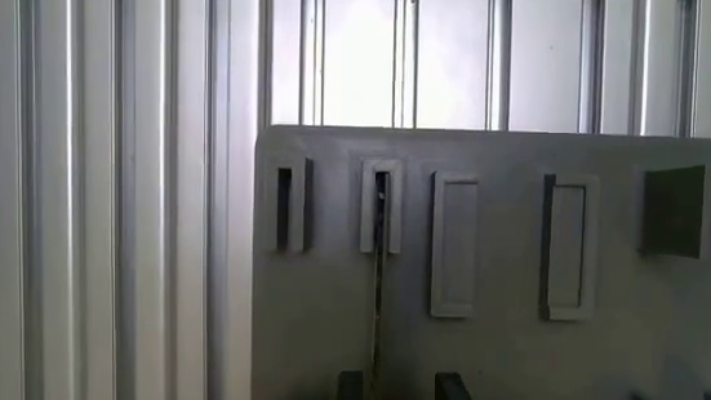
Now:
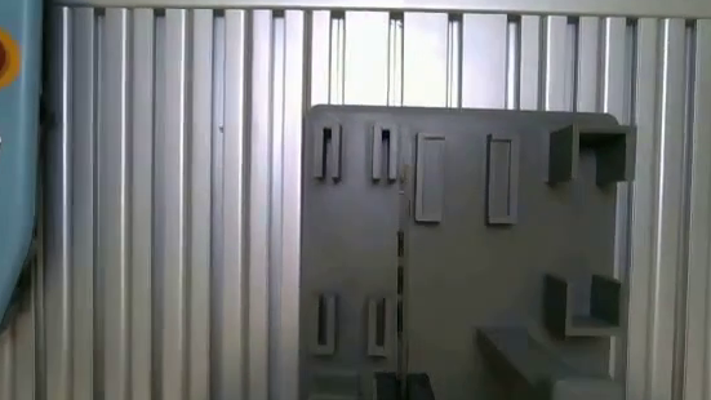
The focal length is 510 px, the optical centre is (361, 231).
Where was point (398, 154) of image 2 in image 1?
[402, 208]
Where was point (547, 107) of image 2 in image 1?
[643, 128]
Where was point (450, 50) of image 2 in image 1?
[492, 36]
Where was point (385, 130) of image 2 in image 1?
[380, 173]
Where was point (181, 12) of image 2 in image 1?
out of view
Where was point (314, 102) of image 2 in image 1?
[275, 114]
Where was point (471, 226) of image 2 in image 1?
[518, 318]
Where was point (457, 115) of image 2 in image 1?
[498, 143]
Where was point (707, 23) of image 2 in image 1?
out of view
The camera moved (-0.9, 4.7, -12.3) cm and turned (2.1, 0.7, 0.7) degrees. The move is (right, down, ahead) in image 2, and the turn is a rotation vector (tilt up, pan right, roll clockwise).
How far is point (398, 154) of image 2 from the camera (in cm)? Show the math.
Same point in image 1: (402, 208)
Lens distortion: small
Corrected for the turn = (402, 208) rotated by (-2.1, -0.7, -0.7) degrees = (396, 226)
Shift in y = 226 - 154 = 72 px
Pixels from centre = 226 - 231 = -5 px
Depth = (focal length * move down - pixels from centre * move ahead) / shift = (510 * 4.7 - (-5) * (-12.3)) / 72 = (2397 - 61.5) / 72 = 2335.5 / 72 = 32.4 cm
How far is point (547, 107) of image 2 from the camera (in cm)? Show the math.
Same point in image 1: (643, 128)
Lens distortion: small
Corrected for the turn = (643, 128) rotated by (-2.1, -0.7, -0.7) degrees = (632, 145)
Shift in x = 632 - 547 = 85 px
Pixels from centre = 632 - 361 = 271 px
Depth = (focal length * move right - pixels from centre * move ahead) / shift = (510 * (-0.9) - 271 * (-12.3)) / 85 = (-459 - (-3333.3)) / 85 = 2874.3 / 85 = 33.8 cm
